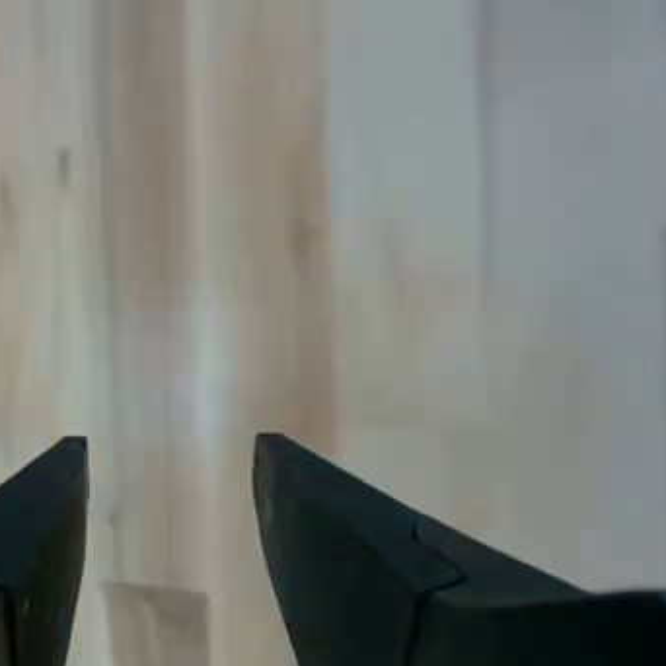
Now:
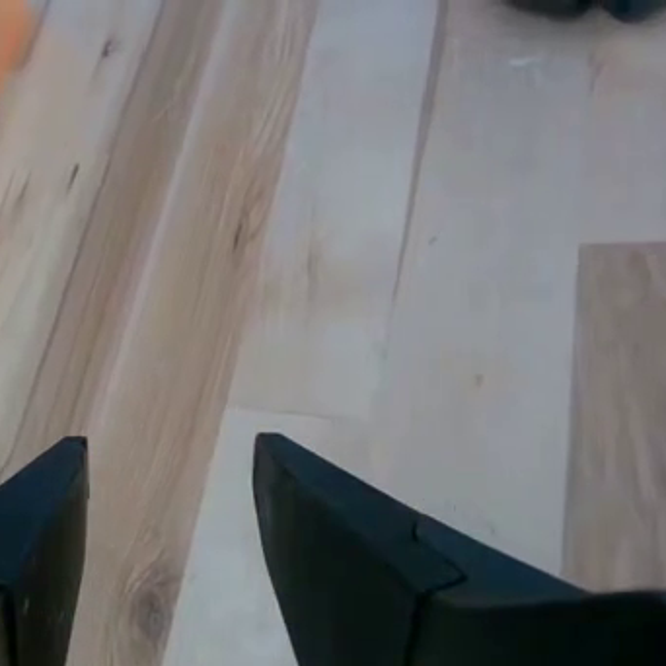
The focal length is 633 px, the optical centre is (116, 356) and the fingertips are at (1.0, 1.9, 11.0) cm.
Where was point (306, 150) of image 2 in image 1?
[352, 123]
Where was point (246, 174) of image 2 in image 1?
[286, 160]
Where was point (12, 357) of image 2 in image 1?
[77, 388]
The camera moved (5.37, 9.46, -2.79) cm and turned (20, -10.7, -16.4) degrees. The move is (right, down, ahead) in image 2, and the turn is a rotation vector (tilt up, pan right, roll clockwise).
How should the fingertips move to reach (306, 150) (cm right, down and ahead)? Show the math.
Match in image 1: (352, 123)
Lens distortion: small
With the camera's turn undone = (352, 123) rotated by (-20, 10.7, 16.4) degrees = (512, 436)
Shift in y = 436 - 150 = 286 px
Pixels from centre = 436 - 356 = 80 px
Depth = (focal length · move down - pixels from centre · move ahead) / shift = (633 · 9.46 - 80 · (-2.79)) / 286 = (5988.18 - (-223.2)) / 286 = 6211.38 / 286 = 21.7 cm
Right of the camera = (x - centre x) · depth / focal length = (306 - 116) · 21.7 / 633 = 6.5 cm
Down from the camera = (y - centre y) · depth / focal length = (150 - 356) · 21.7 / 633 = -7.1 cm
From the fingertips = (right, down, depth) - fingertips = (6.5, -7.1, 21.7) - (1.0, 1.9, 11.0) = (5.5, -9.0, 10.7) cm
If I closed now, would that point be between the fingertips? no
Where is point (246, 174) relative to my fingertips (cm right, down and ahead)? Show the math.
Match in image 1: (286, 160)
Lens distortion: small
With the camera's turn undone = (286, 160) rotated by (-20, 10.7, 16.4) degrees = (432, 454)
Shift in y = 454 - 174 = 280 px
Pixels from centre = 454 - 356 = 98 px
Depth = (focal length · move down - pixels from centre · move ahead) / shift = (633 · 9.46 - 98 · (-2.79)) / 280 = (5988.18 - (-273.42)) / 280 = 6261.6 / 280 = 22.4 cm
Right of the camera = (x - centre x) · depth / focal length = (246 - 116) · 22.4 / 633 = 4.6 cm
Down from the camera = (y - centre y) · depth / focal length = (174 - 356) · 22.4 / 633 = -6.4 cm
From the fingertips = (right, down, depth) - fingertips = (4.6, -6.4, 22.4) - (1.0, 1.9, 11.0) = (3.6, -8.3, 11.4) cm
If I closed now, would that point be between the fingertips? no
